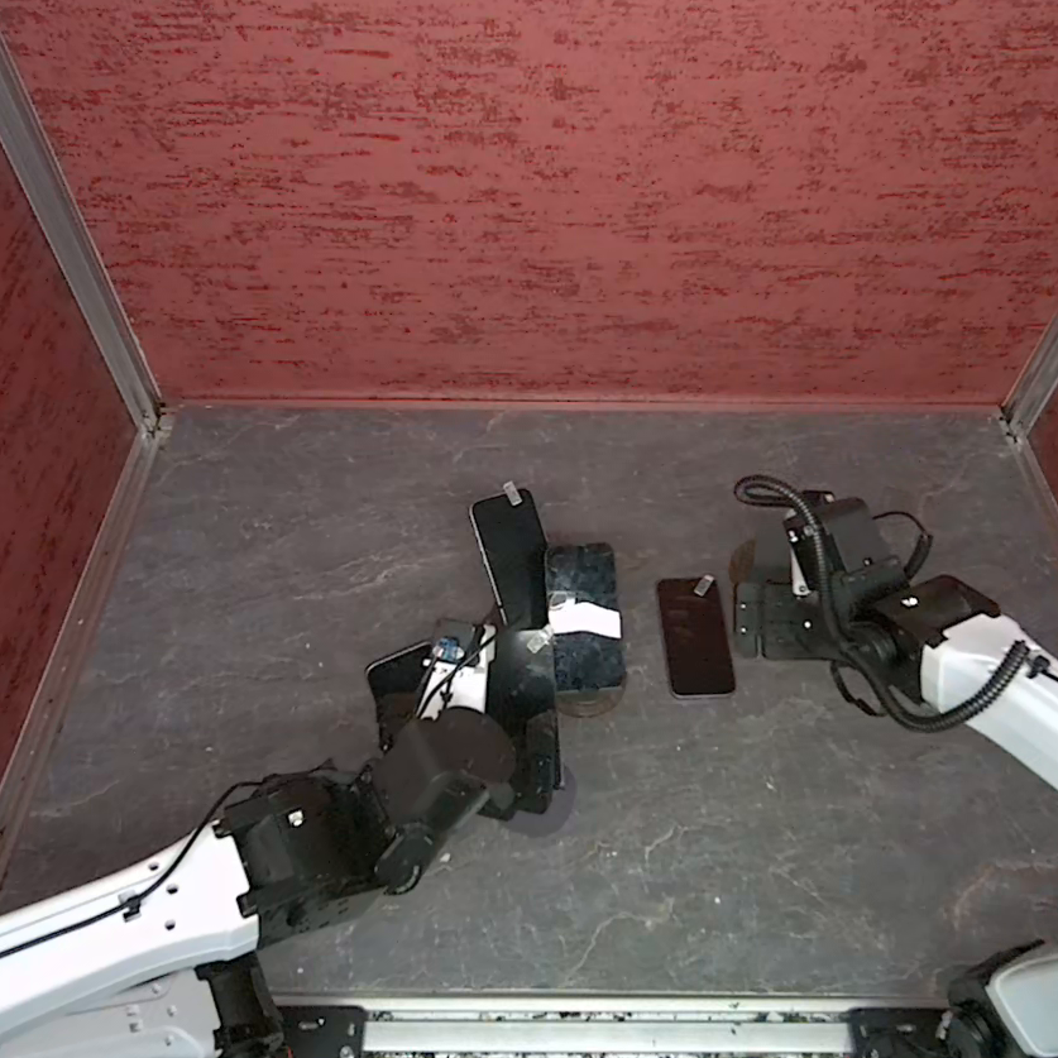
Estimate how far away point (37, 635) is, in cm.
102.8
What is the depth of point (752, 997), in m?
0.79
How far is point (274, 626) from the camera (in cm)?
102.1
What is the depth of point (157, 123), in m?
0.96
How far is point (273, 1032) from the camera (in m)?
0.66
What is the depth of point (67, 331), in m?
1.08
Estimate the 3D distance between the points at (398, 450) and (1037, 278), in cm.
81.5
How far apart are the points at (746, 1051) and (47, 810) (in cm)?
68.1
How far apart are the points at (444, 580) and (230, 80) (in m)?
0.57
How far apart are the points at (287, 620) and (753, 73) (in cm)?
75.5
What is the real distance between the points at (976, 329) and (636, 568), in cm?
54.4
